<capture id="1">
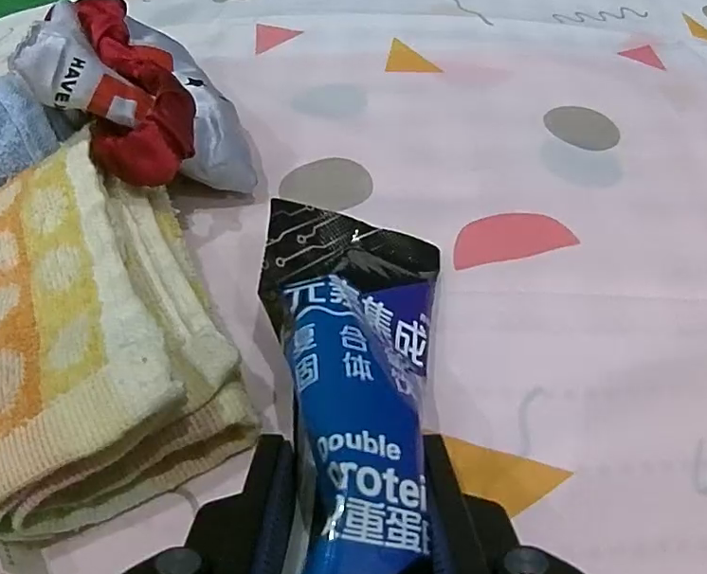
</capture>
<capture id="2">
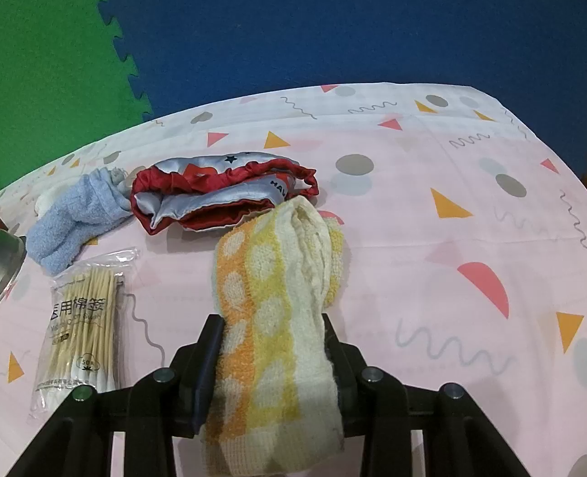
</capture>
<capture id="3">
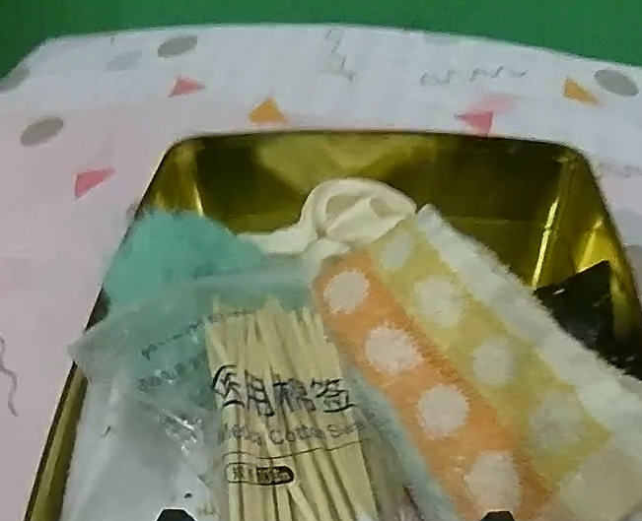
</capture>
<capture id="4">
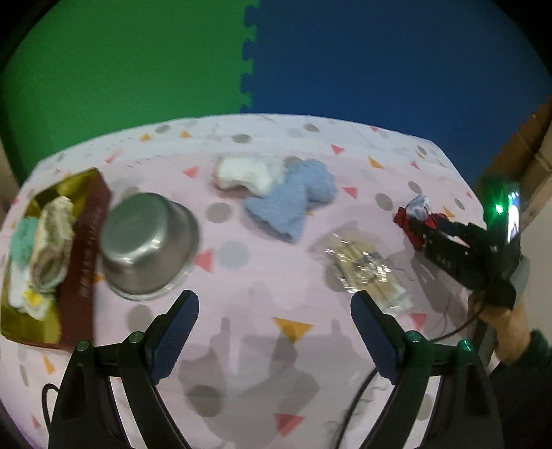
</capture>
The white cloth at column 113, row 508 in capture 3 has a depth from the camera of 15.3 centimetres.
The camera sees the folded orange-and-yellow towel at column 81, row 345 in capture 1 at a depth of 11.5 centimetres.
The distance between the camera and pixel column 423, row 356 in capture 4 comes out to 5.4 centimetres.
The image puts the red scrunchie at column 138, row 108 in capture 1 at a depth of 15.6 centimetres.
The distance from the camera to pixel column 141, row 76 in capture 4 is 26.7 centimetres.
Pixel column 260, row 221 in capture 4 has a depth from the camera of 23.8 centimetres.
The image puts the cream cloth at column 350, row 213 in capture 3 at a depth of 23.7 centimetres.
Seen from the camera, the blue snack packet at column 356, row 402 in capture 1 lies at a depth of 10.7 centimetres.
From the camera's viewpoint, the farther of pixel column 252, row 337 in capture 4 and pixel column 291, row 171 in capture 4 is pixel column 291, row 171 in capture 4.
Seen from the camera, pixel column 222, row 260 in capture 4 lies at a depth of 20.7 centimetres.
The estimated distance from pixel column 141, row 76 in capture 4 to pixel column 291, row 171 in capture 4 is 37.1 centimetres.
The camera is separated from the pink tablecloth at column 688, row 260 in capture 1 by 16.0 centimetres.
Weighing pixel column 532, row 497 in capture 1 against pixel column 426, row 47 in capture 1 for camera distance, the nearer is pixel column 532, row 497 in capture 1.
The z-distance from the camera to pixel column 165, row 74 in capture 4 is 28.2 centimetres.
